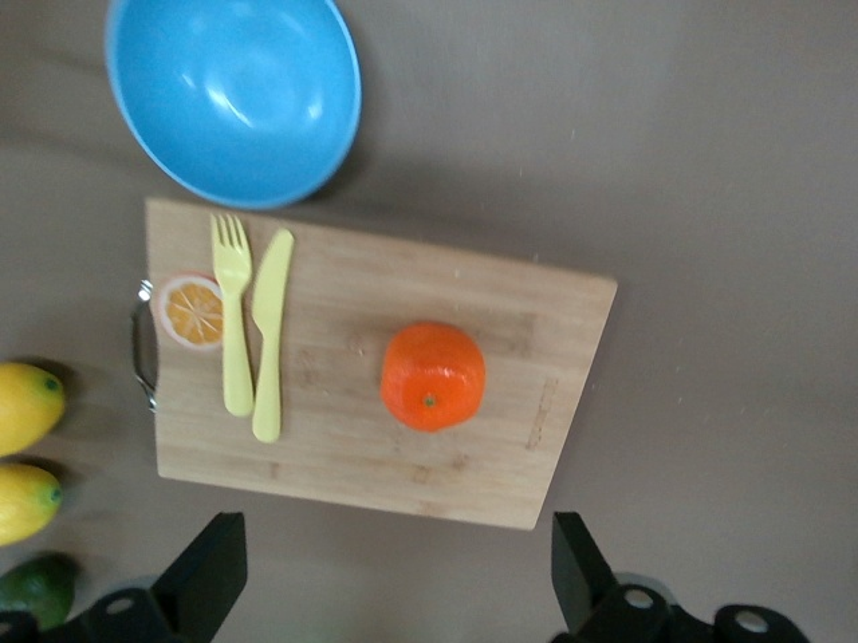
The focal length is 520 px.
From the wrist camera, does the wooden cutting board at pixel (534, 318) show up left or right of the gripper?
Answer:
right
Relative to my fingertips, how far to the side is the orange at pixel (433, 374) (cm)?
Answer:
right by 1.0
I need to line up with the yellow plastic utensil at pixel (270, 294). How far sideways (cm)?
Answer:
left by 10.6
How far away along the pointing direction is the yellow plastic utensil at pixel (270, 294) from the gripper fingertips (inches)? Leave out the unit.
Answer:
8.3
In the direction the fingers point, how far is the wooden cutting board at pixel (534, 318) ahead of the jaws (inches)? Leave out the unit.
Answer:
8.7
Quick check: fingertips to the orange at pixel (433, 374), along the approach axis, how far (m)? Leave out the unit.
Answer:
0.173
